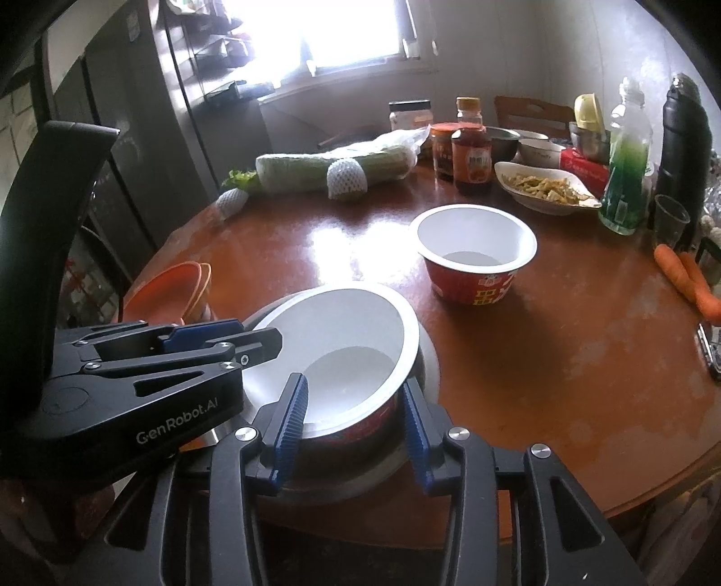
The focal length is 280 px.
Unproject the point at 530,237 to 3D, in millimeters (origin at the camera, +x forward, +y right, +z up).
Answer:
(189, 142, 57)

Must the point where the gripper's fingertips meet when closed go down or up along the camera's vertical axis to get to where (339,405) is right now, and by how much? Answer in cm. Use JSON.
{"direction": "down", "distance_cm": 2.1}

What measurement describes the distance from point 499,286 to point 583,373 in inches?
3.83

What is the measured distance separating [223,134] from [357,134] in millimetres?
626

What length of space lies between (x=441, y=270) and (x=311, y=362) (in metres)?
0.115

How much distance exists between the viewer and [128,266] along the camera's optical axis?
1.209 metres

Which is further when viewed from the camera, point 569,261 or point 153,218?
point 153,218

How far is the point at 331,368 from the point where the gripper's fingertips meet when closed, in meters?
0.054

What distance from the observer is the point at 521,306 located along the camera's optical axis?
21.0 cm

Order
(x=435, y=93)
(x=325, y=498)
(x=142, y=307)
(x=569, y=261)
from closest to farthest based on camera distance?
1. (x=325, y=498)
2. (x=569, y=261)
3. (x=142, y=307)
4. (x=435, y=93)

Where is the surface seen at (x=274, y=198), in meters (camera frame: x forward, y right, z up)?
(0.505, -0.161, 0.217)

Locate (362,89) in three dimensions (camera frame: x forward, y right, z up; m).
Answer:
(1.047, 0.033, 1.068)

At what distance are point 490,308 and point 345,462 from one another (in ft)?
0.567

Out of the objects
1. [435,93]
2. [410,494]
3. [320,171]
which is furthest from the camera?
[435,93]

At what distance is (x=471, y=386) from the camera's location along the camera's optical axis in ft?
0.563

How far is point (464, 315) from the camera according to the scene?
216 millimetres

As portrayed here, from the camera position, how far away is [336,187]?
1.244 ft

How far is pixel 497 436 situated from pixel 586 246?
0.876 ft

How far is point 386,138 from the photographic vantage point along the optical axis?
402mm

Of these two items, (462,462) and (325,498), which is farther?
(325,498)

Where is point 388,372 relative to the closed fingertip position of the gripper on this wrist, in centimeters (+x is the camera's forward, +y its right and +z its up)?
(3.4, 1.9, -0.2)

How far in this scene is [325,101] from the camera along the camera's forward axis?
1106 mm

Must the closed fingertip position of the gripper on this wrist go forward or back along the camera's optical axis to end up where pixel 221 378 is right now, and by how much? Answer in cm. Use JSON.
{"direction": "back", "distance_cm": 4.6}

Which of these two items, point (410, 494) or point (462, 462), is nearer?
point (462, 462)

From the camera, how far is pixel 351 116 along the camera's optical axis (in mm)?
1154

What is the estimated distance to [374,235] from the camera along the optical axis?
0.330 metres

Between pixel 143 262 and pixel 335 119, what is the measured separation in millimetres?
1256
